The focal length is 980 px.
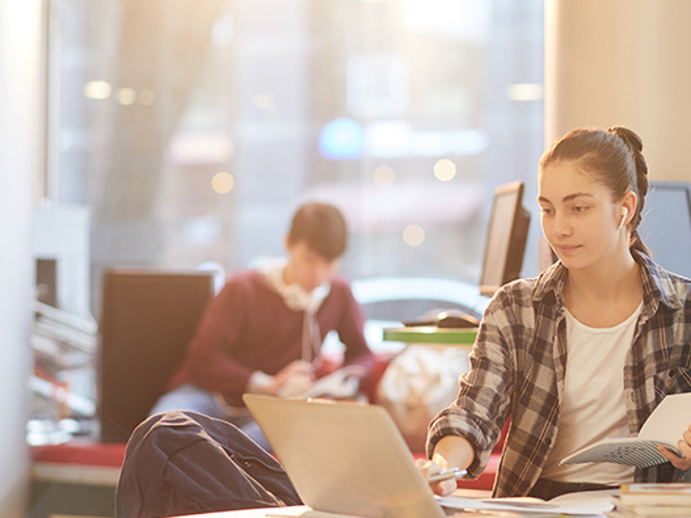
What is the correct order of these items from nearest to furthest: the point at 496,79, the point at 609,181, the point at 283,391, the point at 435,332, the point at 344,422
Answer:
the point at 344,422, the point at 609,181, the point at 435,332, the point at 283,391, the point at 496,79

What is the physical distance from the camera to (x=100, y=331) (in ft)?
14.3

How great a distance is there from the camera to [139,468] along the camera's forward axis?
165cm

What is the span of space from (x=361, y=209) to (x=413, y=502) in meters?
5.42

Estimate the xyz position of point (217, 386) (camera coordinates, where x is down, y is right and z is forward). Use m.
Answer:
(0.53, -0.53, 4.06)

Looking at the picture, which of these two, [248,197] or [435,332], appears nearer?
[435,332]

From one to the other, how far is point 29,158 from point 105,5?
312 cm

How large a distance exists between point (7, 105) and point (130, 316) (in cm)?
111

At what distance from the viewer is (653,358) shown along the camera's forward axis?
5.86ft

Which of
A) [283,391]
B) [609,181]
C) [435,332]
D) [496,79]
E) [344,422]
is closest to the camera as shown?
[344,422]

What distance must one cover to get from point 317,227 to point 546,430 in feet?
7.47

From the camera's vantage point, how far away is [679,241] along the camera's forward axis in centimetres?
285

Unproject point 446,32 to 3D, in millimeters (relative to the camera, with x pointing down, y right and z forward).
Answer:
(-1520, 676, 6598)

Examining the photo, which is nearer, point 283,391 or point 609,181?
point 609,181

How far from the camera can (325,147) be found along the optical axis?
6.61m

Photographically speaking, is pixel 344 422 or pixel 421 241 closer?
pixel 344 422

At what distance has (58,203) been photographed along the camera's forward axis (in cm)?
656

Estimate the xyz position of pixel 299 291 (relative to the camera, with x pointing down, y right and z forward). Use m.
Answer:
(0.14, -0.20, 4.26)

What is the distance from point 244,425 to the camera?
405cm

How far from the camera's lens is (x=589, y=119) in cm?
308

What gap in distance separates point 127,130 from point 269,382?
331 cm

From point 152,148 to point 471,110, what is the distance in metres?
2.18

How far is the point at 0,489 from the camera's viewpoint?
3.72 metres
